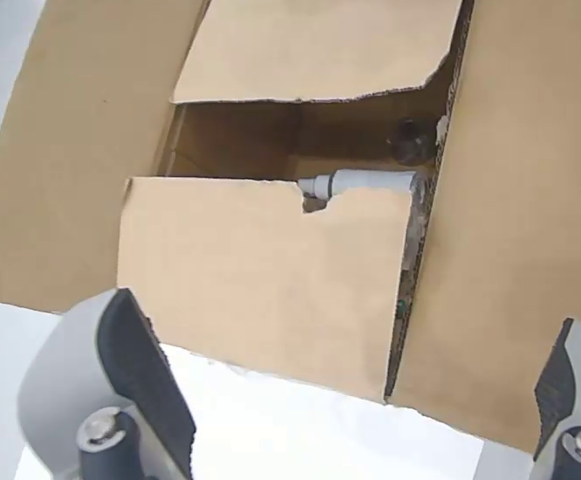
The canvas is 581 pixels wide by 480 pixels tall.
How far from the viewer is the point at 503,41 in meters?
0.241

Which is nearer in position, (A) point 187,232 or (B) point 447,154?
(B) point 447,154

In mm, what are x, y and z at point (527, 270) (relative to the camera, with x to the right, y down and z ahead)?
(113, 13, 185)

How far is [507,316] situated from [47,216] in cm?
37.3

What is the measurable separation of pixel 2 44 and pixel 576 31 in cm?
333.8

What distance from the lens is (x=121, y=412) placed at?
8.5cm

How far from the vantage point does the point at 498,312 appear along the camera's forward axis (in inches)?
7.44

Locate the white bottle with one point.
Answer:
(358, 181)

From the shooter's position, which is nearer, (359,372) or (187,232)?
(359,372)

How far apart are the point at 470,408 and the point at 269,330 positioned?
0.432 ft

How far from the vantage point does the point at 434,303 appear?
215 mm

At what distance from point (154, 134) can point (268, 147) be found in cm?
13.3

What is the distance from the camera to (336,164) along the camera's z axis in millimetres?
483

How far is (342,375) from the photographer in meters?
0.232

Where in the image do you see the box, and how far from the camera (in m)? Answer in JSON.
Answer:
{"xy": [283, 274], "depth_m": 0.264}

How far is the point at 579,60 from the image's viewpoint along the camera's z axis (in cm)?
20.2

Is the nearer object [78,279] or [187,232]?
[187,232]

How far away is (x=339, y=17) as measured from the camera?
319 millimetres

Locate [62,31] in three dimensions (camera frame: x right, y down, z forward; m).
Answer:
(-0.196, -0.178, 0.407)
